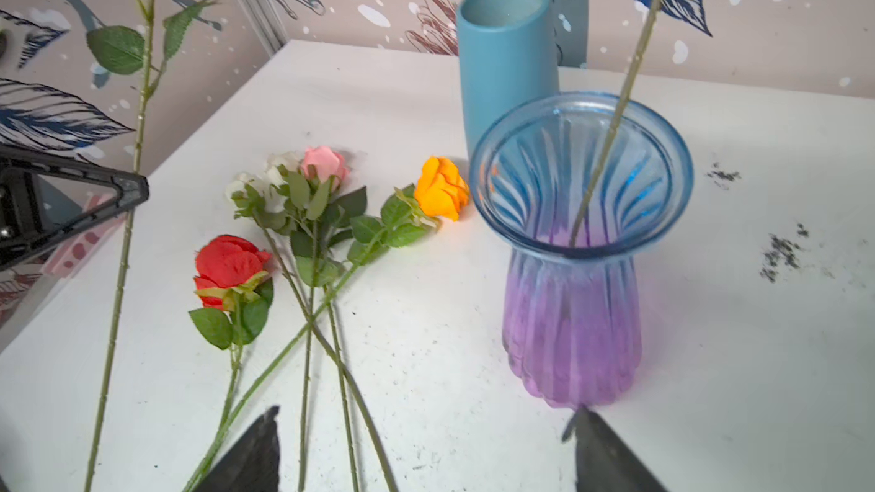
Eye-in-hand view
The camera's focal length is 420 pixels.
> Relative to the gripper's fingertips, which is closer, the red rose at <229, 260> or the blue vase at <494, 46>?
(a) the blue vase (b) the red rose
(a) the blue vase
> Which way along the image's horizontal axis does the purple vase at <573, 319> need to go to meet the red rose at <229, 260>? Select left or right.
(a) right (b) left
(b) left
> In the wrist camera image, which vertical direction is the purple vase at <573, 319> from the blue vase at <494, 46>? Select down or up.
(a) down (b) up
(a) down
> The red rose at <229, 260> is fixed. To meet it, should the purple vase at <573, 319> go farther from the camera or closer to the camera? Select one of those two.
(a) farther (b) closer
(a) farther
